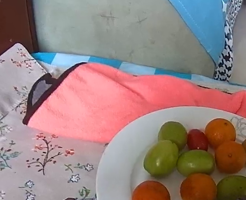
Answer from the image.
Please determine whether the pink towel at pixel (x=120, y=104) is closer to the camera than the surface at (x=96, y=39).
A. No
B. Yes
B
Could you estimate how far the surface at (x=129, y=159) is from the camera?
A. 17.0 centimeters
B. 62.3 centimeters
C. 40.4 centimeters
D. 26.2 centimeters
D
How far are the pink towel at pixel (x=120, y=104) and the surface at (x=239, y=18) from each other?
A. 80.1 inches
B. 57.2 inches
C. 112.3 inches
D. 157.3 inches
B
